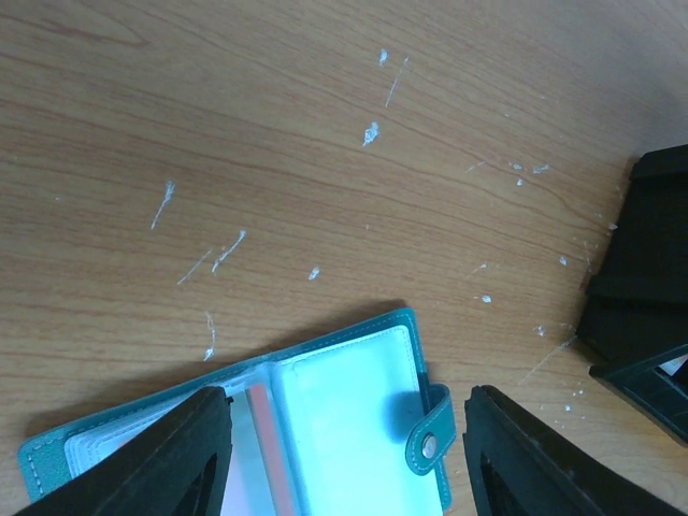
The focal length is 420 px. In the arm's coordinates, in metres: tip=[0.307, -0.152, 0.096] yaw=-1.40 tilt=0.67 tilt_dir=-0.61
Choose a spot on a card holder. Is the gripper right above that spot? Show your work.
Card holder: at (340, 416)
Where the gripper would land: (245, 350)
Gap right in the picture ≈ 0.036 m
Gap up in the picture ≈ -0.028 m
Picture right, in the arm's axes = (cos(yaw), sin(yaw)) = (cos(-1.40), sin(-1.40)) = (0.170, -0.985)
Picture up, in the arm's axes = (-sin(yaw), cos(yaw)) = (0.985, 0.170)
Move = gap right × picture right + gap up × picture up = 0.036 × (0.170, -0.985) + (-0.028) × (0.985, 0.170) = (-0.021, -0.040) m
New position = tip + move = (0.307, -0.152) + (-0.021, -0.040) = (0.286, -0.192) m
Distance to move = √((-0.021)² + (-0.040)²) = 0.045 m
Lined up (within 0.02 m)? 0.045 ≥ 0.02, so no
